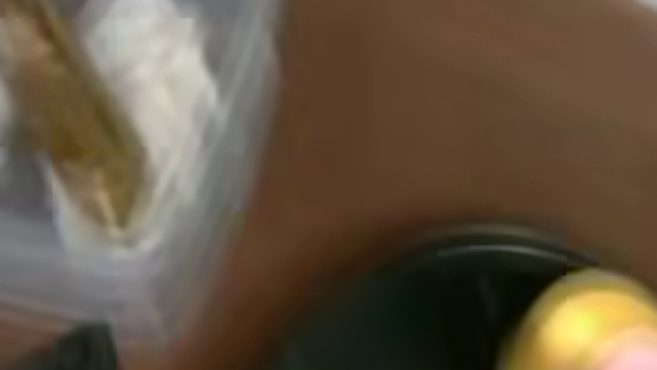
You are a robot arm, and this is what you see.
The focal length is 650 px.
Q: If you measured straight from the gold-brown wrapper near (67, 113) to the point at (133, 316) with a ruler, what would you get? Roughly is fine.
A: About 0.10 m.
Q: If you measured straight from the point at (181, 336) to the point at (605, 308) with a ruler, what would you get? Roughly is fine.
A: About 0.23 m.
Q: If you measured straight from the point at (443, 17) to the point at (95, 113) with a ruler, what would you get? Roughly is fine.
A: About 0.26 m.
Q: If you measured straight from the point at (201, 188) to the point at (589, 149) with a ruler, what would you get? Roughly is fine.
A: About 0.28 m.
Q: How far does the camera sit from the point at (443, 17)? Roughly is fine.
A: 0.48 m or so.
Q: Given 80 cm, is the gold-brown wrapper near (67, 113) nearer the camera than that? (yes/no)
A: yes
